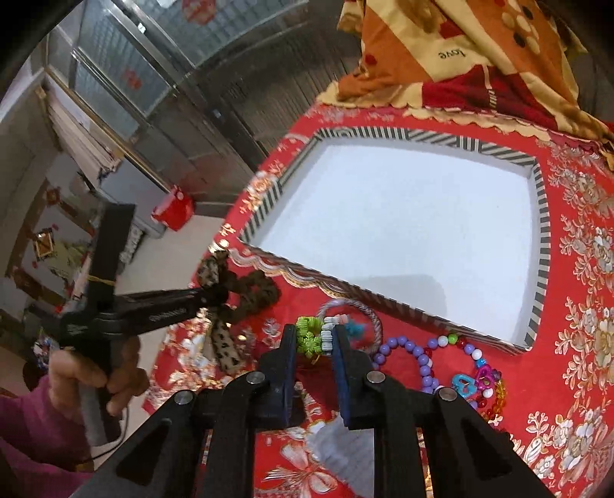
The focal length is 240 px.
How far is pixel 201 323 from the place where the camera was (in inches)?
11.97

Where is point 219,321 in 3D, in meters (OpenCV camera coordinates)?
(-0.090, 0.050, 0.221)

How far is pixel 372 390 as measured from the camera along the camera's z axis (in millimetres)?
74

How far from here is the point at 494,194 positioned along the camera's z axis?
0.652 ft

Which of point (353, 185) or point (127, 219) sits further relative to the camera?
point (353, 185)

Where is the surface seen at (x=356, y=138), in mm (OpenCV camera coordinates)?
(71, -202, 311)

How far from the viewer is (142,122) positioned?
115.1 cm

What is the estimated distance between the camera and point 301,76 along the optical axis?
0.62 metres

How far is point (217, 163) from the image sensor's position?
1.33 metres

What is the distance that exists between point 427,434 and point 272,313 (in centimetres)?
21.8

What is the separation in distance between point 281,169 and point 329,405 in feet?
1.18

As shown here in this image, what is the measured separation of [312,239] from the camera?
27.9 centimetres

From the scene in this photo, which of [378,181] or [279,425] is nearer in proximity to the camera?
[279,425]

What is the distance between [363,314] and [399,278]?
0.05m

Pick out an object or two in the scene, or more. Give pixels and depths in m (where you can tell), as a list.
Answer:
- purple bead bracelet (418,356)
- bow (212,268): 0.233 m
- striped box (537,268)
- twisted cord bracelet (374,318)

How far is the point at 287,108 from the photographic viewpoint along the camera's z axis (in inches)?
31.35

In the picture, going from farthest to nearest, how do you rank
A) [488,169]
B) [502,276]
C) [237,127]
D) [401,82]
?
[237,127], [401,82], [488,169], [502,276]

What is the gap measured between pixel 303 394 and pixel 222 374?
0.363ft
